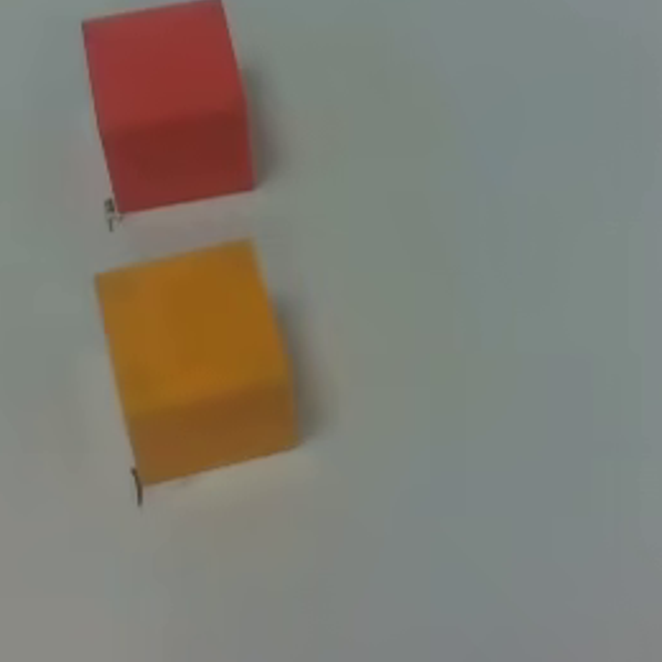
- Give your best guess for how wide the red block is. Answer in a sentence.
- The width across the red block works out to 40 millimetres.
- What depth does the camera see the red block at? Answer in a sentence.
- From where the picture was taken, the red block is about 416 millimetres away.
